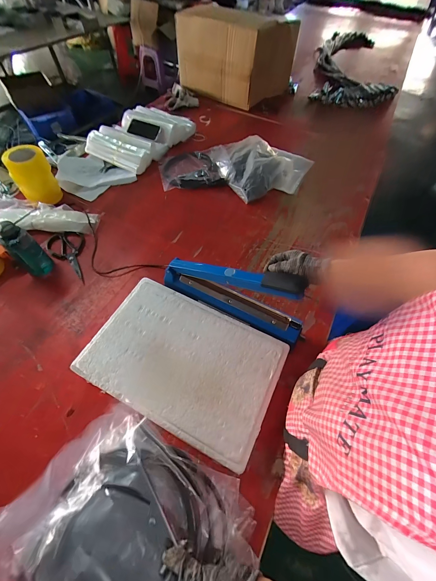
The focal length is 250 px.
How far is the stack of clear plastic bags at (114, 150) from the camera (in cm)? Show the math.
Edge pixels: (86, 139), (149, 165)
Actual size ≈ 28.6 cm
Size in pixels = √((149 − 86)² + (165 − 139)²) = 68 px
Depth = focal length × actual size ÷ size in pixels = 250 × 28.6 ÷ 68 = 105.1 cm
